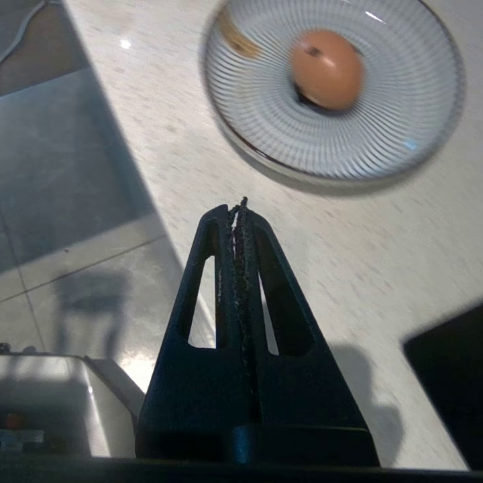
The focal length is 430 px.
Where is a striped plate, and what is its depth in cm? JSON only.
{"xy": [402, 128], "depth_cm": 29.8}
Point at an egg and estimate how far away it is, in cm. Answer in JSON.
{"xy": [327, 69], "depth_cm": 29.6}
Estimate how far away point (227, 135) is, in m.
0.31
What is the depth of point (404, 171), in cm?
28.9
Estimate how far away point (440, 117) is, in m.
0.30
